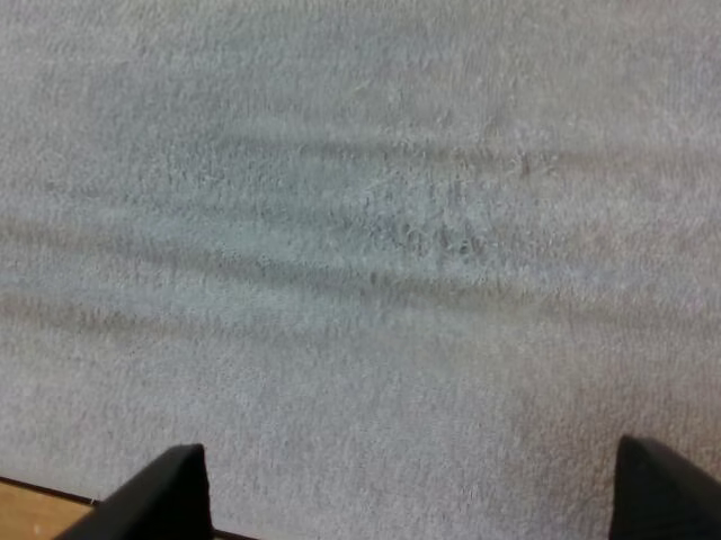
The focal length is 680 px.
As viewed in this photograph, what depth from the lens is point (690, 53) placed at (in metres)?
0.263

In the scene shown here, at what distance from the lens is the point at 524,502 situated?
0.275 meters

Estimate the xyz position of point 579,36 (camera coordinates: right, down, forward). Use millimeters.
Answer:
(85, -99, 278)

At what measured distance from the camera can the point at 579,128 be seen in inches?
10.82

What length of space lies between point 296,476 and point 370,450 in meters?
0.038

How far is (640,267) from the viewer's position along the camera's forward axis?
10.36 inches

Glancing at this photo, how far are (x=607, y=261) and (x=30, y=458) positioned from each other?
30.5 centimetres

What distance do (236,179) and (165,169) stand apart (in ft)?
0.139

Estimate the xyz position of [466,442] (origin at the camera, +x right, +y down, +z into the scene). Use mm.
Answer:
(41, 67, 284)

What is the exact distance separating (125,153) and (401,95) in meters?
0.151

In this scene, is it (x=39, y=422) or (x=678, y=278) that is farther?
(x=39, y=422)

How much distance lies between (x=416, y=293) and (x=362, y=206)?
46 mm

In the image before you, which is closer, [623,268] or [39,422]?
[623,268]

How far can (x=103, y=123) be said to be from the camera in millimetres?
363

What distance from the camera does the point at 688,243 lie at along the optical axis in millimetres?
259

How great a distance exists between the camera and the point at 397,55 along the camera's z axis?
30.4cm

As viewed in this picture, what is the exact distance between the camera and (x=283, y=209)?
0.320m

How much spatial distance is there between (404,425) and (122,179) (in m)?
0.193

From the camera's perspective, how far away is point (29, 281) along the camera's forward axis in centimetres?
37.2

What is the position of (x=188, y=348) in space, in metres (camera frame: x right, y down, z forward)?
(-0.088, 0.033, 0.335)
